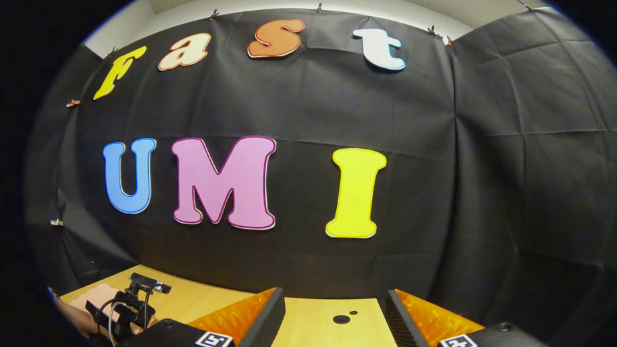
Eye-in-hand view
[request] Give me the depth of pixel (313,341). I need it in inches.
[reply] approx. 16.4 in
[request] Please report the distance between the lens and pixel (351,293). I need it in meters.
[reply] approx. 0.647 m
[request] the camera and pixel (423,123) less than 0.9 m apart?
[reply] yes
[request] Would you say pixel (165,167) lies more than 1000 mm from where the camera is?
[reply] no
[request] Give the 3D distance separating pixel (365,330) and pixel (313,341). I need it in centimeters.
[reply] approx. 16.2 cm
